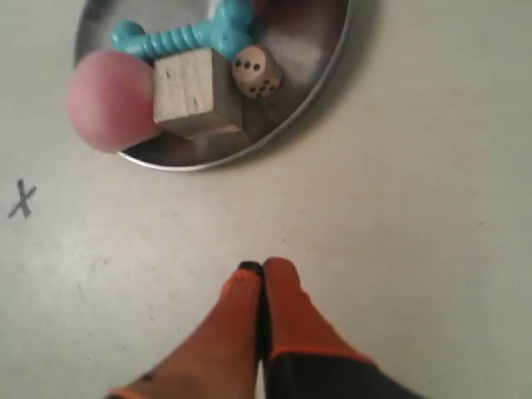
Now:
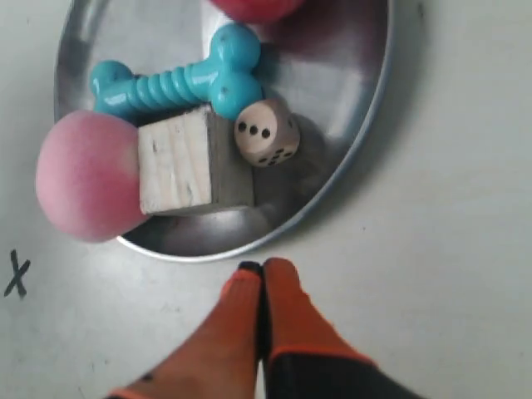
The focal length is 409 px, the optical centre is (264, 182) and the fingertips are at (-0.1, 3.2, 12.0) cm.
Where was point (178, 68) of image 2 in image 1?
[186, 25]
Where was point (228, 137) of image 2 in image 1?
[226, 70]
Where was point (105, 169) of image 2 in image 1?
[127, 88]
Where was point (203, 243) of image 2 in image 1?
[197, 158]
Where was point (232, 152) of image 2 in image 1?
[229, 82]
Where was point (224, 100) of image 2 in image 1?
[224, 45]
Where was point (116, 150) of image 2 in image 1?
[136, 76]
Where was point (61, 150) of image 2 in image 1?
[93, 71]
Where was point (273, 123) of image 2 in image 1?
[262, 59]
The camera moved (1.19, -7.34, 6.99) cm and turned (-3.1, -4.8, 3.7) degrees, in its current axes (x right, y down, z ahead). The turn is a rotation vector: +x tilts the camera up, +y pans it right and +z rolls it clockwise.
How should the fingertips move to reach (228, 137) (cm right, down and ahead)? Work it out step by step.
In image 1: (226, 70)
Lens distortion: small
With the camera's turn undone = (226, 70) rotated by (3.1, 4.8, -3.7) degrees = (252, 48)
Disparity in y = 48 - 137 = -89 px
Pixels from centre = 48 - 182 = -134 px
Depth = (focal length · move down - pixels from centre · move ahead) / disparity = (409 · (-7.34) - (-134) · 6.99) / (-89) = (-3002.06 - (-936.66)) / (-89) = -2065.4 / (-89) = 23.2 cm
Right of the camera = (x - centre x) · depth / focal length = (228 - 264) · 23.2 / 409 = -2.0 cm
Down from the camera = (y - centre y) · depth / focal length = (137 - 182) · 23.2 / 409 = -2.6 cm
Offset = (right, down, depth) - fingertips = (-2.0, -2.6, 23.2) - (-0.1, 3.2, 12.0) = (-1.9, -5.8, 11.2) cm
Between the fingers? no
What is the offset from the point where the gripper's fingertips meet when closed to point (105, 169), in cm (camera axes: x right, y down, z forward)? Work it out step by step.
In image 1: (127, 88)
Lens distortion: small
With the camera's turn undone = (127, 88) rotated by (3.1, 4.8, -3.7) degrees = (156, 75)
Disparity in y = 75 - 169 = -94 px
Pixels from centre = 75 - 182 = -107 px
Depth = (focal length · move down - pixels from centre · move ahead) / disparity = (409 · (-7.34) - (-107) · 6.99) / (-94) = (-3002.06 - (-747.93)) / (-94) = -2254.13 / (-94) = 24.0 cm
Right of the camera = (x - centre x) · depth / focal length = (105 - 264) · 24.0 / 409 = -9.3 cm
Down from the camera = (y - centre y) · depth / focal length = (169 - 182) · 24.0 / 409 = -0.8 cm
Offset = (right, down, depth) - fingertips = (-9.3, -0.8, 24.0) - (-0.1, 3.2, 12.0) = (-9.2, -4.0, 12.0) cm
Between the fingers? no
